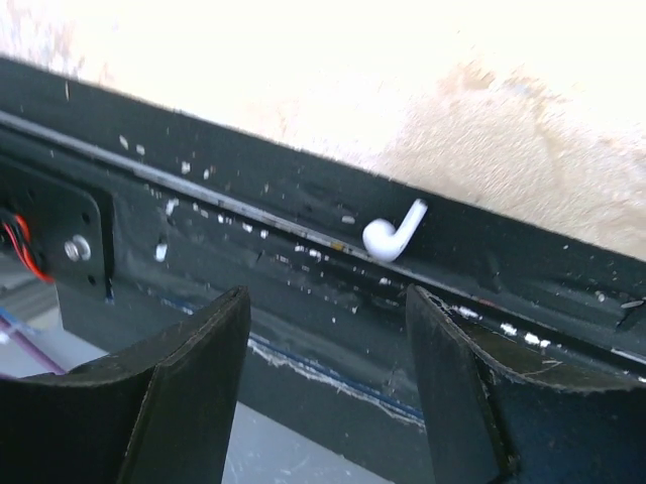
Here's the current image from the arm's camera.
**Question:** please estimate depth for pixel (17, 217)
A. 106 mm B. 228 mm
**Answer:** B

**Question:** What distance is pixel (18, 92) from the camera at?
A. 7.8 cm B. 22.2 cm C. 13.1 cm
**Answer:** B

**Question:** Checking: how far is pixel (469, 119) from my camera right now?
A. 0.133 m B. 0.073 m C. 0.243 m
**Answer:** A

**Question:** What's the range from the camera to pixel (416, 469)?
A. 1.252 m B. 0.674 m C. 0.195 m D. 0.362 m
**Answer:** C

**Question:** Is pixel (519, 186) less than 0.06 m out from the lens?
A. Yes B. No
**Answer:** B

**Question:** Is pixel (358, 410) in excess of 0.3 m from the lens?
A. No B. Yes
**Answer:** A

